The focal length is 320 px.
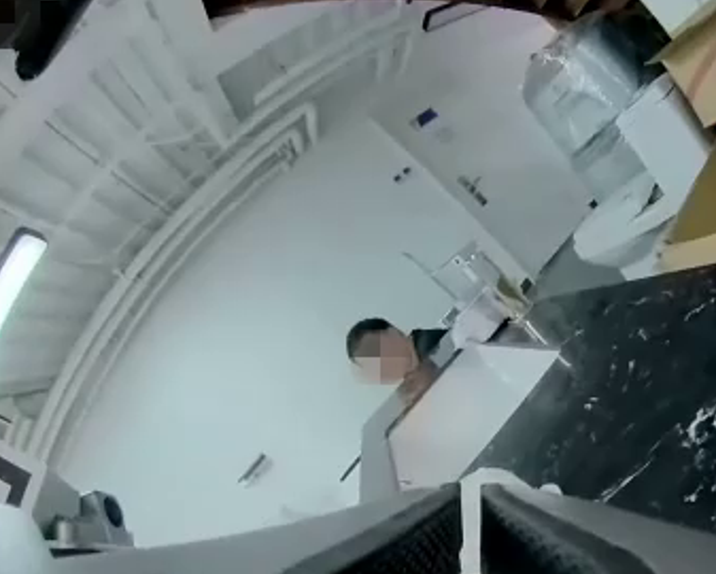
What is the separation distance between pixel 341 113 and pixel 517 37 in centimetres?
229.6

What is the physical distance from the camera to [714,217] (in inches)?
15.33

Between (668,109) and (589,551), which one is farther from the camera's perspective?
(668,109)

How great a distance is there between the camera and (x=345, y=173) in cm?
277.7

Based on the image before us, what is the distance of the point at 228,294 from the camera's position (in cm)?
264.0

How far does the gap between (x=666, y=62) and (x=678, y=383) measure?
0.914 metres

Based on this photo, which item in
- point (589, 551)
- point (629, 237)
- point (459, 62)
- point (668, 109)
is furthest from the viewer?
point (459, 62)

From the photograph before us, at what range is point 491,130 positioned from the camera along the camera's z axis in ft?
9.206

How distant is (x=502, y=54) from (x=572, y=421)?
13.297 feet

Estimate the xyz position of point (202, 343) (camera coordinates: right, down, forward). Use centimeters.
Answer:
(-124.7, 41.5, 257.6)

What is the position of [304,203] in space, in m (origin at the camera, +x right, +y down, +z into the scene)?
(-0.450, -0.690, 2.744)

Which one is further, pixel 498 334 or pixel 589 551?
pixel 498 334

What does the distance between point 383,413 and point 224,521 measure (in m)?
2.419

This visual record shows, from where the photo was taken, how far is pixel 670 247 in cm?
38.7

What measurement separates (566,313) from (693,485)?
1.112 ft

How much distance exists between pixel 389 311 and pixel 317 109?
73.61 inches

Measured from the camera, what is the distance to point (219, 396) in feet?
8.207

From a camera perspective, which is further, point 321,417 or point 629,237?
point 321,417

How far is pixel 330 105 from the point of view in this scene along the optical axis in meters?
2.889

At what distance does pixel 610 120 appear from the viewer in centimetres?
97.5

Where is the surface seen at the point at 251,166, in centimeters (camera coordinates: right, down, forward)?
(-82.2, -89.7, 247.3)

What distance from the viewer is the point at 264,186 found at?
2783 mm

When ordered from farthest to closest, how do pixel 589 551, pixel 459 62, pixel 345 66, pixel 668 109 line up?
pixel 459 62, pixel 345 66, pixel 668 109, pixel 589 551
